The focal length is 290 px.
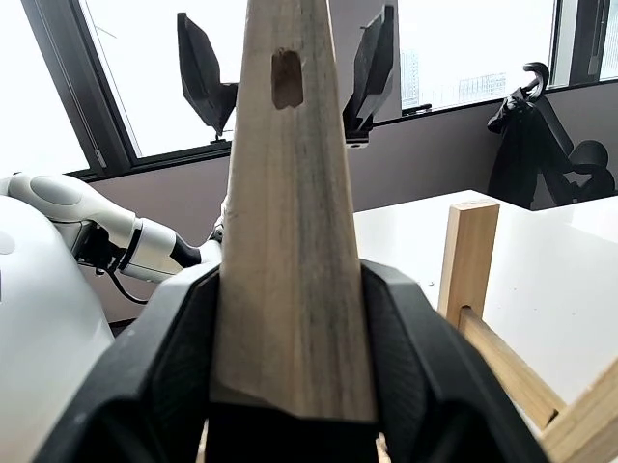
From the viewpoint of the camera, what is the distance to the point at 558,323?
0.395m

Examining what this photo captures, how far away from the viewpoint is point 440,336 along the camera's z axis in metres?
0.060

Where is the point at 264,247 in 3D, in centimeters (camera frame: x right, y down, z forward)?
(-1.1, 0.0, 8.8)

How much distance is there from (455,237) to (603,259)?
0.460 meters

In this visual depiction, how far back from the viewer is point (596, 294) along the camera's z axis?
42.7 cm

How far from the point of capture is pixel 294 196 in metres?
0.092

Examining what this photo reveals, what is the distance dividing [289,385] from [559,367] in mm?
417

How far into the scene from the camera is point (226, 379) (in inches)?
2.99

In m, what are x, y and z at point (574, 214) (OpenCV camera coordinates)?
(0.607, -0.075, 0.650)

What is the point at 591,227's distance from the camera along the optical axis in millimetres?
588

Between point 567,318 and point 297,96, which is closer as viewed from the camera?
point 297,96

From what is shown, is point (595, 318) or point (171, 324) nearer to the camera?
point (171, 324)

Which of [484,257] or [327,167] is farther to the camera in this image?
[484,257]

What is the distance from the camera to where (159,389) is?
56mm

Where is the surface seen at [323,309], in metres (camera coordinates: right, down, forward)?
(0.006, 0.017, 0.079)

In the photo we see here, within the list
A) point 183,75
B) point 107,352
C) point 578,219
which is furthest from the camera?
point 578,219

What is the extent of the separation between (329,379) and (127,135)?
1559 mm

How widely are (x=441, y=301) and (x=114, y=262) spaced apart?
1.293 ft

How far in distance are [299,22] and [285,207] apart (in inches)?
3.09

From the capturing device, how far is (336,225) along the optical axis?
0.089 metres

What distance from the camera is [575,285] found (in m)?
0.452

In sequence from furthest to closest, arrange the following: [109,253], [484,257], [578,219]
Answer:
1. [578,219]
2. [109,253]
3. [484,257]
